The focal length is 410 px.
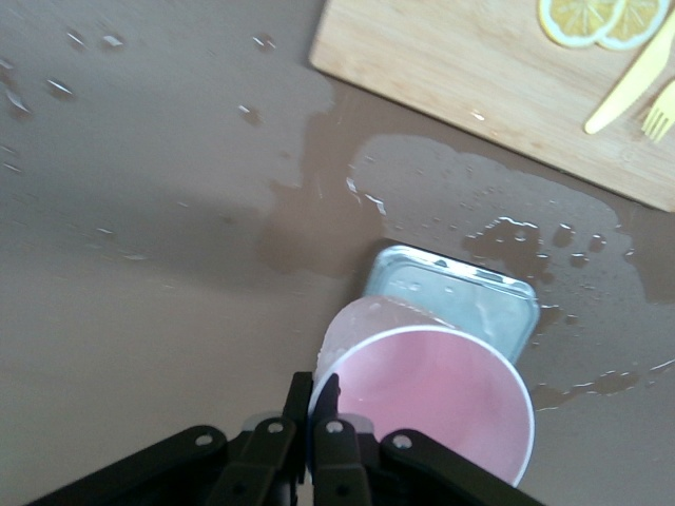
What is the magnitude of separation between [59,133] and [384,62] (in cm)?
24.8

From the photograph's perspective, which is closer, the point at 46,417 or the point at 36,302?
the point at 36,302

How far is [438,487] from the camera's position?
9.5 cm

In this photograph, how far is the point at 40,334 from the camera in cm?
35.7

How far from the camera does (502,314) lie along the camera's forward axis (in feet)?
1.113

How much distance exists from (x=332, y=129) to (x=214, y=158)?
9.5 centimetres

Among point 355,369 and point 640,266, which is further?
point 640,266

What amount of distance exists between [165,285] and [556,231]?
1.134 feet

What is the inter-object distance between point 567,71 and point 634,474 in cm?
45.6

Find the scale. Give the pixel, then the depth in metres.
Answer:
[464, 293], 0.330 metres

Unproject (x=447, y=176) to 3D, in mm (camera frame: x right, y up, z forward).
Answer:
(88, 67, 337)

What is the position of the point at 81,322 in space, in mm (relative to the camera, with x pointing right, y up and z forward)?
(-228, -57, 356)

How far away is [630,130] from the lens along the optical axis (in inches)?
12.57

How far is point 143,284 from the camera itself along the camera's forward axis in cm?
34.9

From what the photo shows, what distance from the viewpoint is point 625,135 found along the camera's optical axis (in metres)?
0.321

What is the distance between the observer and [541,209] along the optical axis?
0.353m

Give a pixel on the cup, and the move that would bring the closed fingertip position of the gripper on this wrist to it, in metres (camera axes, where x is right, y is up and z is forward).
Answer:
[426, 399], offset (0.054, -0.010, 0.045)

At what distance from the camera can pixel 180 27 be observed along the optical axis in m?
0.288

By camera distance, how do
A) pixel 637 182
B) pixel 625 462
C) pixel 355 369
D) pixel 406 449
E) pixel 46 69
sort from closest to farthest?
pixel 406 449 < pixel 355 369 < pixel 46 69 < pixel 637 182 < pixel 625 462
